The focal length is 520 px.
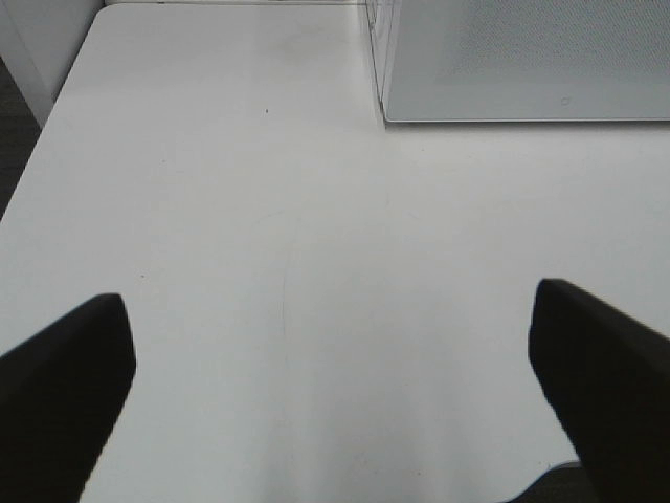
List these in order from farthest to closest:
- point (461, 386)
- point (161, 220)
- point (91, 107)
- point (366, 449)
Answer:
point (91, 107) > point (161, 220) > point (461, 386) > point (366, 449)

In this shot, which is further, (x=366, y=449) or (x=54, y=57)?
(x=54, y=57)

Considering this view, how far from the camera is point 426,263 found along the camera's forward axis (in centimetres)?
45.0

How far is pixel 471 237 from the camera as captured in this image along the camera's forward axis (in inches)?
18.48

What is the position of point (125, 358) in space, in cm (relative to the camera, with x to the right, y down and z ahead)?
(-4.7, 3.0, 11.8)

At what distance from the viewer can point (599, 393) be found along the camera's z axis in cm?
9.7

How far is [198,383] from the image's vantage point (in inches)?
14.94

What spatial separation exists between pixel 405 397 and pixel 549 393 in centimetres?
27.3

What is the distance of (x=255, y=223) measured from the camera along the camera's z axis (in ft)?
1.554

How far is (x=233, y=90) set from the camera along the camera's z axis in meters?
0.595

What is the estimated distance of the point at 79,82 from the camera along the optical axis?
0.598 metres

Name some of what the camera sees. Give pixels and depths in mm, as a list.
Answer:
- door (523,58): 482 mm

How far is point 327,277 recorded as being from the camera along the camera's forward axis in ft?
1.440

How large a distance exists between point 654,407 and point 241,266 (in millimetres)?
385

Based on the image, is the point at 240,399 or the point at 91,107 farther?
the point at 91,107

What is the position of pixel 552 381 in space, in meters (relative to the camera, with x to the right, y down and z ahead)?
(0.048, 0.034, 0.115)

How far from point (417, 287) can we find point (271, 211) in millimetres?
152

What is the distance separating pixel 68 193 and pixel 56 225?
0.040 m
